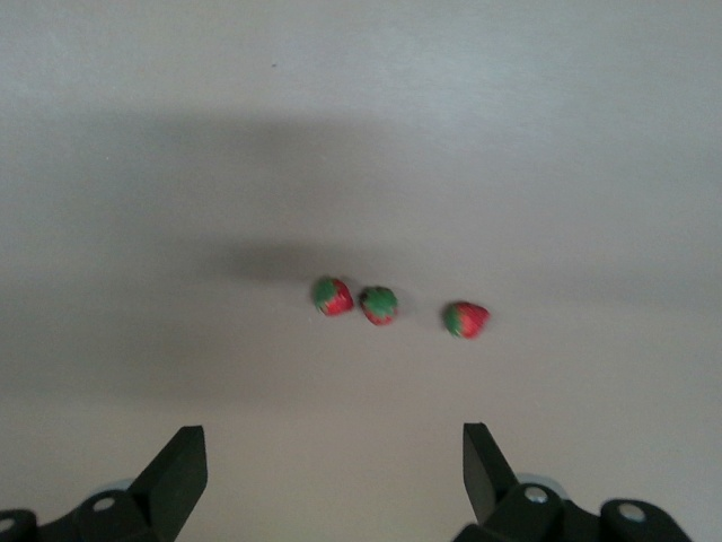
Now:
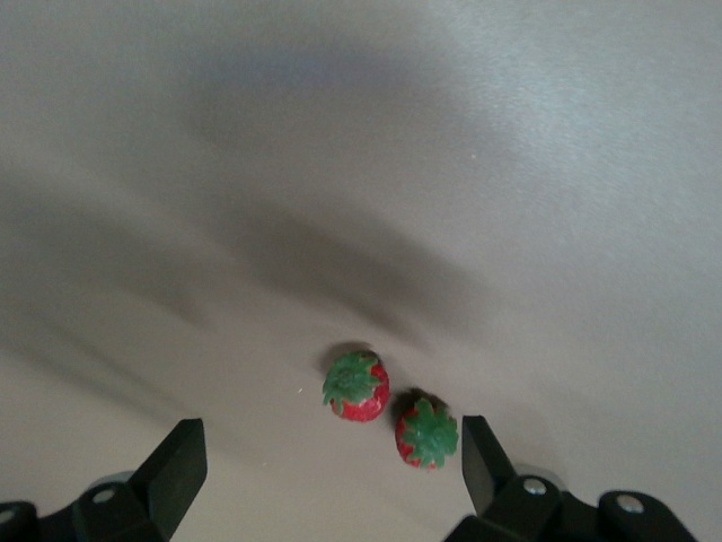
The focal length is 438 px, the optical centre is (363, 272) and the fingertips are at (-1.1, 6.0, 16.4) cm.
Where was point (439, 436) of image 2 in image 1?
[381, 299]
